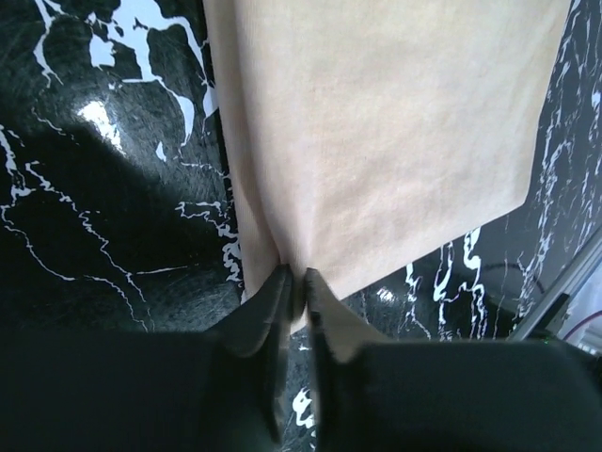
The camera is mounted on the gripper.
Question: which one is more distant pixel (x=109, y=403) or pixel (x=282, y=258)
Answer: Pixel (x=282, y=258).

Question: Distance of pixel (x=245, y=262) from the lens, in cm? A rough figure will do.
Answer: 15 centimetres.

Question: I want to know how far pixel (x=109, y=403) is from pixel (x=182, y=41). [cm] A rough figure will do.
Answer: 11 centimetres.

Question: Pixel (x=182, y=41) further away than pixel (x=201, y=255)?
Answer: No.

